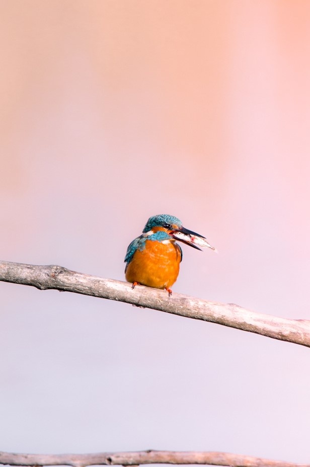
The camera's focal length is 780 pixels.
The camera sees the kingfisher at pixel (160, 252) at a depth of 92.4 cm.
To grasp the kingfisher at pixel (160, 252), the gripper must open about 6.1 cm.
